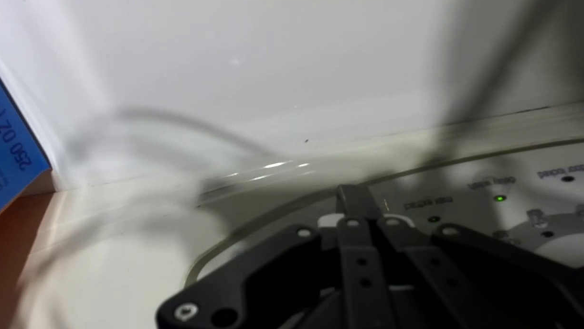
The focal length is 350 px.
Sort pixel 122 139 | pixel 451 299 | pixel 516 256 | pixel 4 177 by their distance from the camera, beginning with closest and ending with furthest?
pixel 451 299 < pixel 516 256 < pixel 4 177 < pixel 122 139

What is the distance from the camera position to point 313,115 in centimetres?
20.0

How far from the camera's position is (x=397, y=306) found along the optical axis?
0.087 metres

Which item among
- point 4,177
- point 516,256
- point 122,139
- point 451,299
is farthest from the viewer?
point 122,139

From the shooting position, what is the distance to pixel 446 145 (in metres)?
0.202

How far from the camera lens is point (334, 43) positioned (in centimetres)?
18.2

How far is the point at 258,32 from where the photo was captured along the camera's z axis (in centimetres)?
17.6

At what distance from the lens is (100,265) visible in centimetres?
17.5

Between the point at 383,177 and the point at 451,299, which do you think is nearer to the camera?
the point at 451,299

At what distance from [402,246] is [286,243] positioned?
0.037 m

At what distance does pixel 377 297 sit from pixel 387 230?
4.4 cm

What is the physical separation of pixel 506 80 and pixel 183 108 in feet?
0.598

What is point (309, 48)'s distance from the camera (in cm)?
18.2

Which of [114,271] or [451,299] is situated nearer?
[451,299]

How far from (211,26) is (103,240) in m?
0.123

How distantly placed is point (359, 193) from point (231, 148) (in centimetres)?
8.4

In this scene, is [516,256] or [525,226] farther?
[525,226]

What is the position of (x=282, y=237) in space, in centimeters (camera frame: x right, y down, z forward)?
(-0.3, 2.5, 11.8)

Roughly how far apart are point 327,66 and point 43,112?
0.153 m

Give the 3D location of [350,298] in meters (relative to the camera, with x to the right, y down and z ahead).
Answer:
(0.014, 0.031, 0.082)

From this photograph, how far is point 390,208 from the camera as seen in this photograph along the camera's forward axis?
179mm

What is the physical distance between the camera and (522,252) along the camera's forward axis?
0.109 meters

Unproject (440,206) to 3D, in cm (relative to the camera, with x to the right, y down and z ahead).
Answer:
(7.5, 2.1, 17.7)
